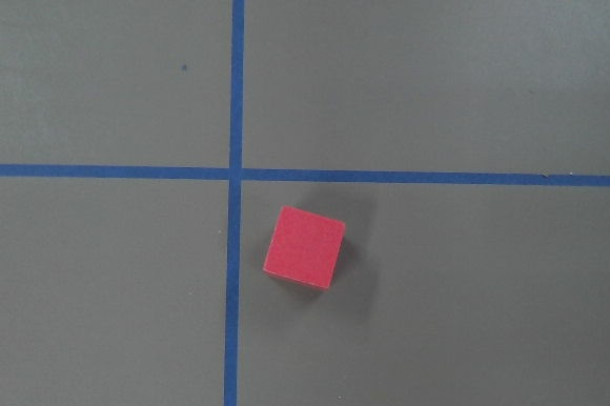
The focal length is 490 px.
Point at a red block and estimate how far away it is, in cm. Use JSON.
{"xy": [307, 239], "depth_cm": 35.7}
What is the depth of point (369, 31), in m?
0.430
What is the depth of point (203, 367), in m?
0.392
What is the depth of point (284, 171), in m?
0.412
